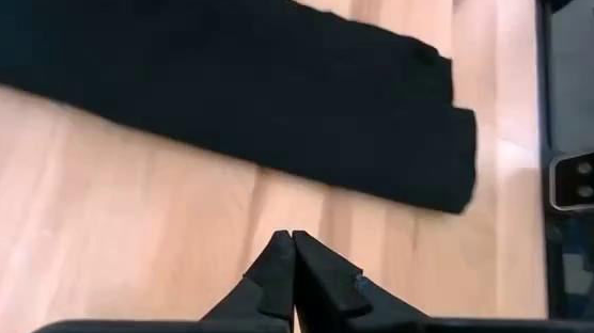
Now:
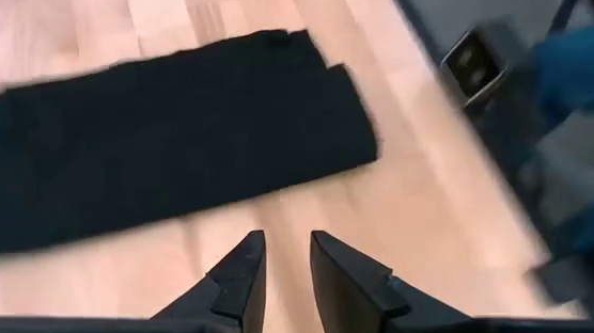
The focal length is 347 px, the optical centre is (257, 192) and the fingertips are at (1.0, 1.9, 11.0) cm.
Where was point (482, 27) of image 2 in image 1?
out of view
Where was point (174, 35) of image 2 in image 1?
out of view
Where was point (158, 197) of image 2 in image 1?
[247, 138]
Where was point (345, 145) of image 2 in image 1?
[436, 186]
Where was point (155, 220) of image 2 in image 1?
[233, 156]
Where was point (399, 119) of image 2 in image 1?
[491, 187]
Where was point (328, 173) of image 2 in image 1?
[407, 201]
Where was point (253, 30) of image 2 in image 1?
[407, 33]
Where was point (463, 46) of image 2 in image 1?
[584, 158]
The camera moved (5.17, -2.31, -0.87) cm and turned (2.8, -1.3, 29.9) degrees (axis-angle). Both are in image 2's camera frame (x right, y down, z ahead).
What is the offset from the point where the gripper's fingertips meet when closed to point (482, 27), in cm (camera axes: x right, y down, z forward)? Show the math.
In image 1: out of view, so can't triangulate
Depth by eye ≈ 23.9 cm
Right of the camera ≈ 15.7 cm
Down from the camera ≈ -11.6 cm
Offset = (right, down, depth) - fingertips = (15.7, -11.6, 23.9) - (1.0, 1.9, 11.0) = (14.7, -13.5, 12.9) cm
Would closing now pinch that exact spot? no
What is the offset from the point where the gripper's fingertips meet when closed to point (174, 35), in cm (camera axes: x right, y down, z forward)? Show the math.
In image 1: out of view, so can't triangulate
Depth by eye ≈ 28.7 cm
Right of the camera = (x - centre x) · depth / focal length = (174 - 257) · 28.7 / 347 = -6.9 cm
Down from the camera = (y - centre y) · depth / focal length = (35 - 192) · 28.7 / 347 = -13.0 cm
Offset = (right, down, depth) - fingertips = (-6.9, -13.0, 28.7) - (1.0, 1.9, 11.0) = (-7.9, -14.9, 17.7) cm
Would closing now pinch that exact spot? no
